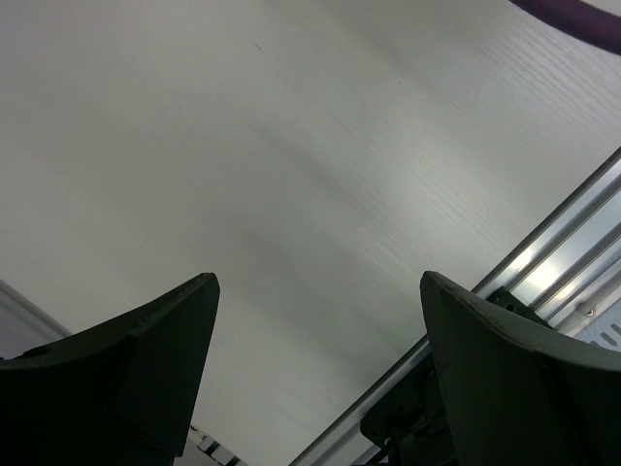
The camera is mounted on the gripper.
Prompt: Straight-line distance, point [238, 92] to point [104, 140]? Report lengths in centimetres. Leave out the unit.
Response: 13.4

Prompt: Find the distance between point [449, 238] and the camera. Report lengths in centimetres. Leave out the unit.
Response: 32.8

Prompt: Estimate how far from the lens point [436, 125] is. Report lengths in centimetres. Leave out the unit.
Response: 30.5

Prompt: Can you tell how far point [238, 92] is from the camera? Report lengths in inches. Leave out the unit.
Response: 12.5

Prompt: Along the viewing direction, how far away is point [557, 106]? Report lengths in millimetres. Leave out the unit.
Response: 291

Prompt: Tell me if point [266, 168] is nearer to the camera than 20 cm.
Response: No

